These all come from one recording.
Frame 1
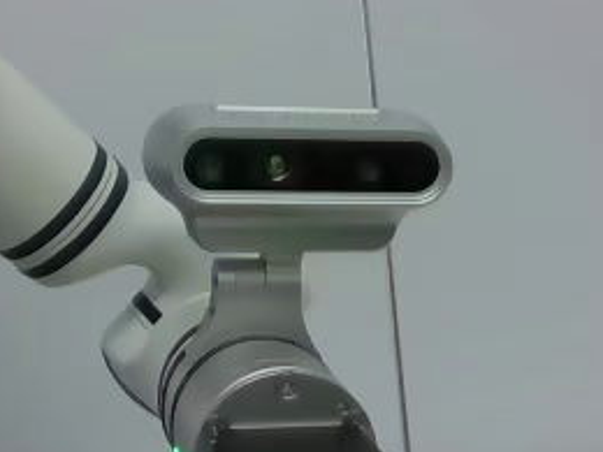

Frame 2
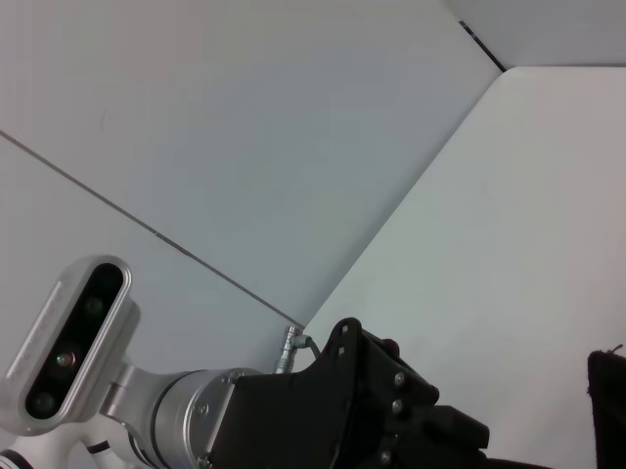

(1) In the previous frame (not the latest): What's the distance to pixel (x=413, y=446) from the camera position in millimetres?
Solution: 877
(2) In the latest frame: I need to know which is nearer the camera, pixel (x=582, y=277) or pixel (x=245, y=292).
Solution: pixel (x=582, y=277)
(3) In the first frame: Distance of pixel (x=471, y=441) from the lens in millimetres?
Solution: 879
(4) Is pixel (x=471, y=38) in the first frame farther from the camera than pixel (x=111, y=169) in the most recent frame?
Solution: yes
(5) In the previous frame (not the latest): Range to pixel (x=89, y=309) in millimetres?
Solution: 844
